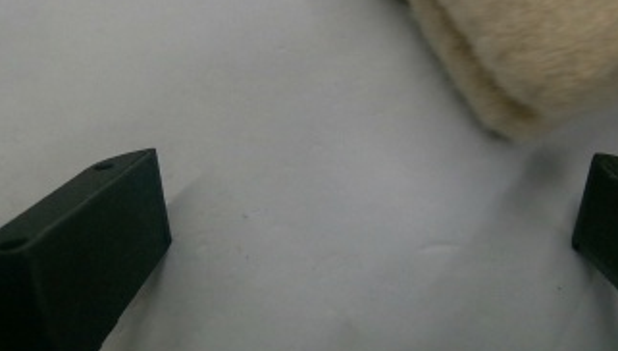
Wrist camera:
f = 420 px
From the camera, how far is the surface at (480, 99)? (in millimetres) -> Around 97 millimetres
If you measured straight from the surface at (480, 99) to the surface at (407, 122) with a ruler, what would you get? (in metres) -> Around 0.019 metres
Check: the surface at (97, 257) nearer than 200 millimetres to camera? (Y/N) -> Y
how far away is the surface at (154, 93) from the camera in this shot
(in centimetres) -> Around 11.6 centimetres
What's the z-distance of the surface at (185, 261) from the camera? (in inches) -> Around 3.8 inches
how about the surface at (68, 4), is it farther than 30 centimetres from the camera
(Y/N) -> N
